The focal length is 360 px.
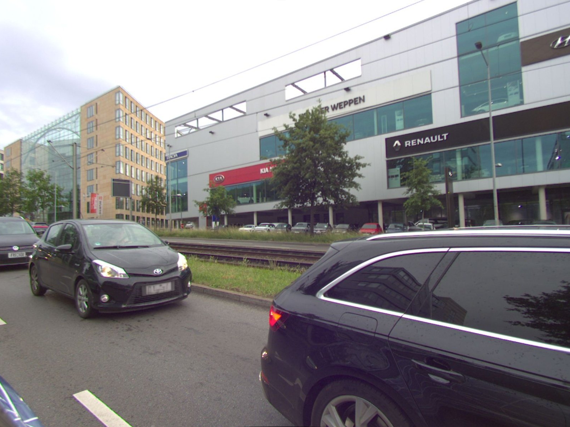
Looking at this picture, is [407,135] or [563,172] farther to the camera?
[407,135]

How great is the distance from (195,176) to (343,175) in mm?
33815

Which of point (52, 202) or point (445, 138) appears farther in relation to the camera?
point (52, 202)

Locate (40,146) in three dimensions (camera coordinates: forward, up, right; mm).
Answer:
(26175, 4783, -18062)

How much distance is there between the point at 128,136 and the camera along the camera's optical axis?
2945 inches

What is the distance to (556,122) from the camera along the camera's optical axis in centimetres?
2770

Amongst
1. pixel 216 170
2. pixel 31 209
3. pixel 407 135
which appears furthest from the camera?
pixel 31 209

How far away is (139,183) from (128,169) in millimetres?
5587

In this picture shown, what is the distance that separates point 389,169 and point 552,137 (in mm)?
17181

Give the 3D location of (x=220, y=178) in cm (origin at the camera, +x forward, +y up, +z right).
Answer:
(5246, 500, -954)

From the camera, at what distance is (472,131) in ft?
103

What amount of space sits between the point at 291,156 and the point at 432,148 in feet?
46.4

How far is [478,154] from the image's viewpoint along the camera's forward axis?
3134 cm

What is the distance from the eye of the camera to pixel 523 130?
2908 centimetres

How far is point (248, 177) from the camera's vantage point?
160 ft

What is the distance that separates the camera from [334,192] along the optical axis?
3009cm

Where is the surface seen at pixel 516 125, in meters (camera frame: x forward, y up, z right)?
(29.44, 7.12, 19.13)

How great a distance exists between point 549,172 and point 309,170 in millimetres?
18874

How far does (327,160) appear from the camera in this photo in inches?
1092

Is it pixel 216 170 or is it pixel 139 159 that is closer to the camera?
pixel 216 170

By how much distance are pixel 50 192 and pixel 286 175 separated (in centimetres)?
5880

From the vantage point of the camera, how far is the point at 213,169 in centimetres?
5364

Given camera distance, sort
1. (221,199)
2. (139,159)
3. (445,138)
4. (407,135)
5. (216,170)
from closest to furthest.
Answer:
(445,138), (407,135), (221,199), (216,170), (139,159)
